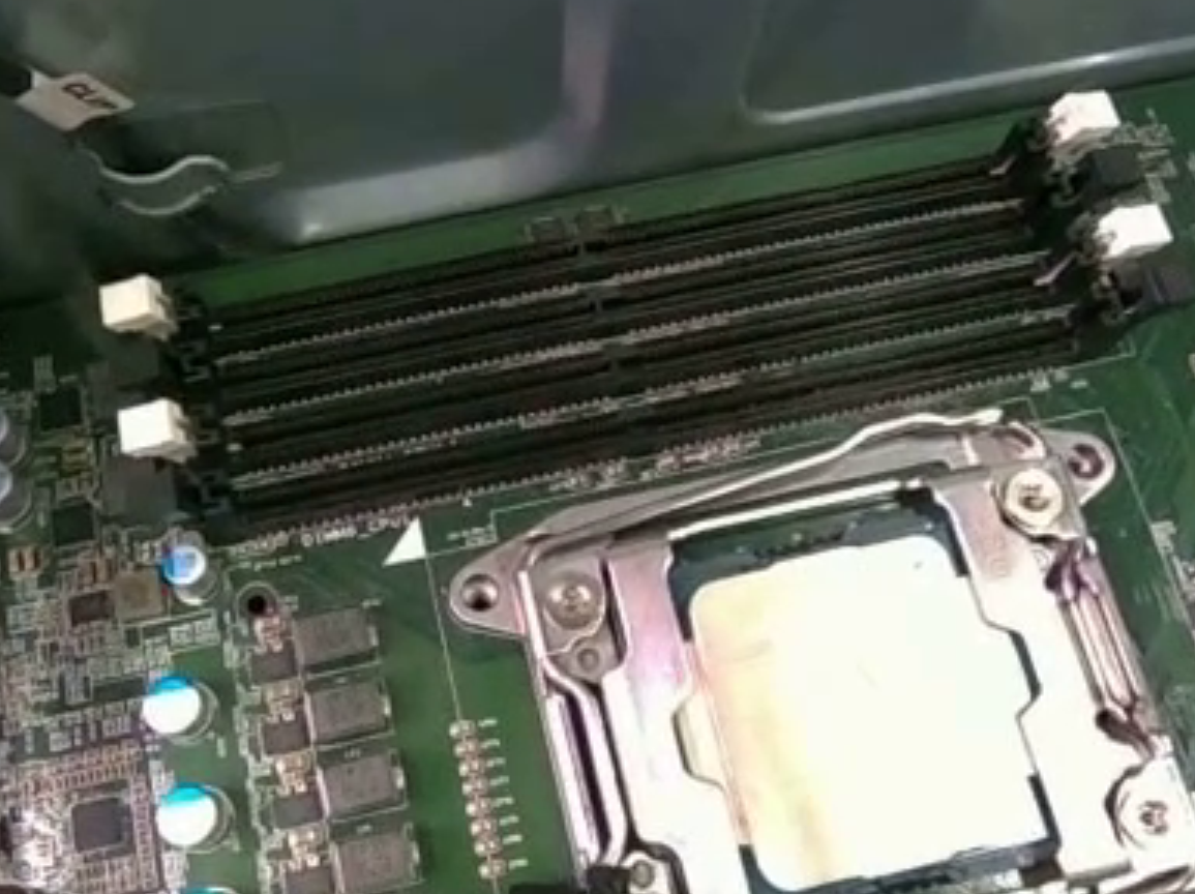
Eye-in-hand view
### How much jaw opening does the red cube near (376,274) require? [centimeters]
No red cube in view, so I can't say.

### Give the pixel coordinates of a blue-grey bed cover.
I'd need a view that shows the blue-grey bed cover, and this one doesn't.

